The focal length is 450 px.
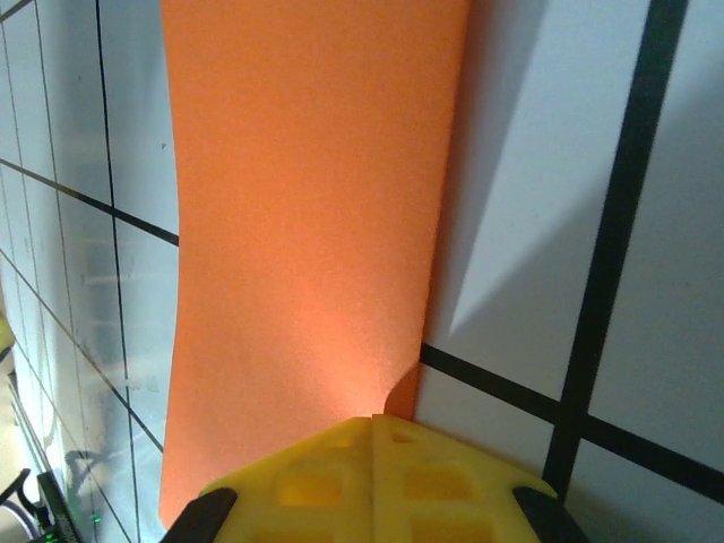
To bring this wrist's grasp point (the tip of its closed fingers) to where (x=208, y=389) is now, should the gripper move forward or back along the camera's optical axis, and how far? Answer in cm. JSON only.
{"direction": "forward", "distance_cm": 5.2}

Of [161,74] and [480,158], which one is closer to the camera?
[480,158]

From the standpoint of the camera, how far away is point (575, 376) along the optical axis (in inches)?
2.54

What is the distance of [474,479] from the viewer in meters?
0.067

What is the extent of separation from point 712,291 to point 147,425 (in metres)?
0.223

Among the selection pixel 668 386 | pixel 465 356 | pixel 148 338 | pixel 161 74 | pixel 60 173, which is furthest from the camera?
pixel 60 173

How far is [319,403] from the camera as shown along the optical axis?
106mm

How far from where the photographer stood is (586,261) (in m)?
0.061

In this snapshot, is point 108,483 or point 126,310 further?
point 108,483

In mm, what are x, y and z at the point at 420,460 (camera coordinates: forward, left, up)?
(71, -9, -30)

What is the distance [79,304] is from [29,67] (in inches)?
5.74

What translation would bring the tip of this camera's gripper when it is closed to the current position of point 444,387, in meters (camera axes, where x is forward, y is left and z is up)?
(-0.011, -0.013, 0.014)

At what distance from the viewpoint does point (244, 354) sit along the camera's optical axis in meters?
0.127

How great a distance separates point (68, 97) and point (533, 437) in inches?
10.05

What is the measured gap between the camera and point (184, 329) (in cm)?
15.1

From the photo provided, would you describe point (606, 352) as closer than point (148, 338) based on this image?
Yes

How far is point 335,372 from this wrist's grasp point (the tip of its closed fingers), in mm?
17

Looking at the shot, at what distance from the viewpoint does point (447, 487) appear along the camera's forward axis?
7.2cm

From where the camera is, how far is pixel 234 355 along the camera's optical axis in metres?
0.131

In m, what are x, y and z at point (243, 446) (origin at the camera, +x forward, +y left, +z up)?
(0.134, 0.035, -0.051)

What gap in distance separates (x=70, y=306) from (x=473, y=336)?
0.954 feet

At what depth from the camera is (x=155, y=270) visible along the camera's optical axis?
0.172 meters

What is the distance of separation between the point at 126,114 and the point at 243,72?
0.293 feet

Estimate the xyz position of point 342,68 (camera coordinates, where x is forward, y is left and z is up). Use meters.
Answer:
(0.085, 0.004, 0.040)

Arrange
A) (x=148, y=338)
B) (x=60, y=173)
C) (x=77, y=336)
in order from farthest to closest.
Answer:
(x=77, y=336), (x=60, y=173), (x=148, y=338)

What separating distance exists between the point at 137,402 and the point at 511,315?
0.202 metres

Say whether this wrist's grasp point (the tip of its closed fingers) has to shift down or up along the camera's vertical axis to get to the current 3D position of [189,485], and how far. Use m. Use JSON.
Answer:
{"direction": "down", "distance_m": 0.044}
